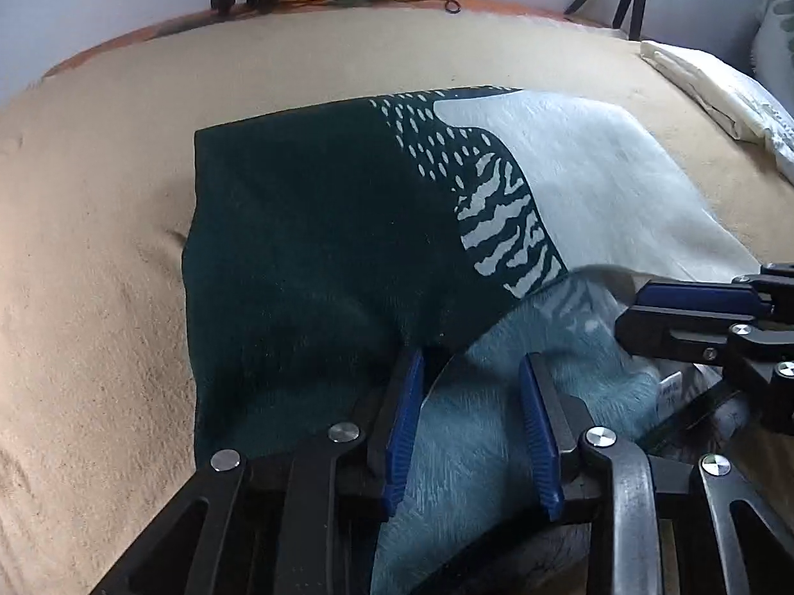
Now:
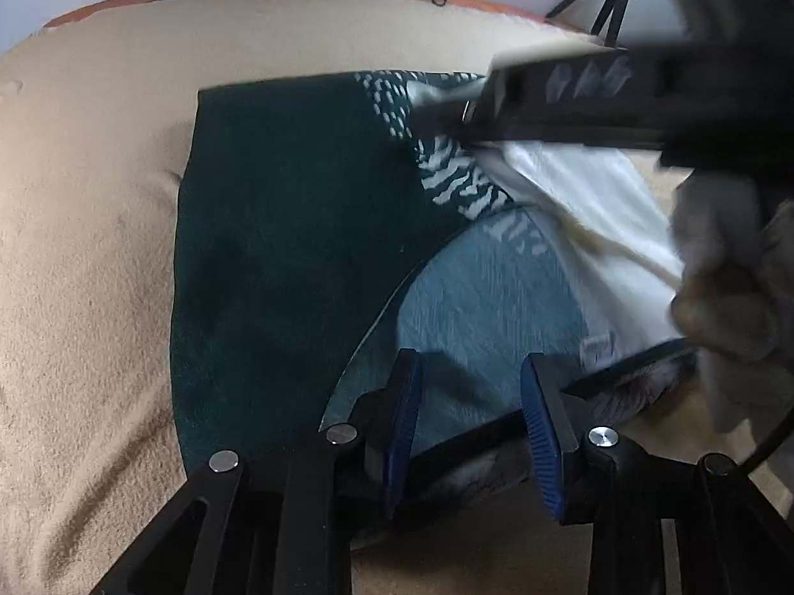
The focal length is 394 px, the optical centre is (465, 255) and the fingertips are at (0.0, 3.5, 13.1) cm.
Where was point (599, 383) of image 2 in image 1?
[670, 428]
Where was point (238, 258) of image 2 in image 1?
[257, 324]
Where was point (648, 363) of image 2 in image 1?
[716, 403]
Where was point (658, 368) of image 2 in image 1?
[725, 408]
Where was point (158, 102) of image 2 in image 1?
[160, 150]
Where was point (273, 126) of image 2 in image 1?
[277, 167]
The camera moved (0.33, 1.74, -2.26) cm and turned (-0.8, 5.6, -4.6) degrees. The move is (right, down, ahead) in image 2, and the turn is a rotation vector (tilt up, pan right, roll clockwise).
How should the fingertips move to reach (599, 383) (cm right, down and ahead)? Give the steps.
Match in image 1: (670, 428)
Lens distortion: too large to triangulate
Depth ≈ 12.6 cm
Right of the camera ≈ 4.7 cm
Down from the camera ≈ 4.4 cm
From the fingertips = (right, down, depth) − fingertips = (4.7, 4.4, 12.6) − (0.0, 3.5, 13.1) = (4.7, 0.9, -0.5) cm
Is that point where the fingertips would close? maybe
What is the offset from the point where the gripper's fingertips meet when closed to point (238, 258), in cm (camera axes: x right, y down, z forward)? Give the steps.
Match in image 1: (257, 324)
Lens distortion: too large to triangulate
Depth ≈ 12.6 cm
Right of the camera ≈ -8.3 cm
Down from the camera ≈ 0.1 cm
From the fingertips = (right, down, depth) − fingertips = (-8.3, 0.1, 12.6) − (0.0, 3.5, 13.1) = (-8.3, -3.4, -0.5) cm
Is that point where the fingertips would close? no
